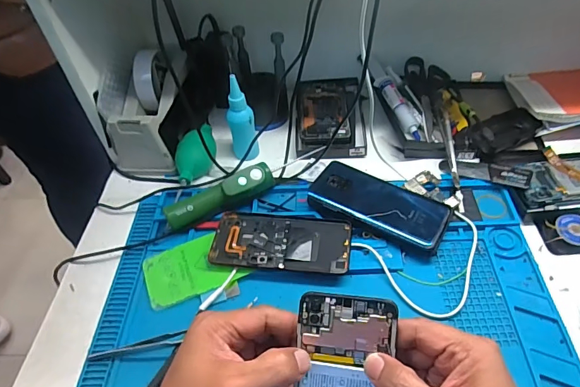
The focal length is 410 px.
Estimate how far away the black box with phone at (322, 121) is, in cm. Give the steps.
Opposite edges: (332, 78), (332, 158)
Physical size parallel to the image plane ≈ 12.4 cm
Apparent size = 158 - 78 = 80 px
Depth = focal length * physical size / apparent size = 410 * 12.4 / 80 = 63.5 cm
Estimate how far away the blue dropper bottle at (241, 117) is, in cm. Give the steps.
Opposite edges: (232, 74), (247, 160)
Physical size parallel to the image plane ≈ 11.6 cm
Apparent size = sqrt((247 - 232)^2 + (160 - 74)^2) = 87 px
Depth = focal length * physical size / apparent size = 410 * 11.6 / 87 = 54.7 cm
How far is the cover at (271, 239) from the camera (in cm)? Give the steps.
Opposite edges: (213, 237), (349, 249)
Physical size parallel to the image plane ≈ 16.0 cm
Apparent size = sqrt((349 - 213)^2 + (249 - 237)^2) = 137 px
Depth = focal length * physical size / apparent size = 410 * 16.0 / 137 = 47.9 cm
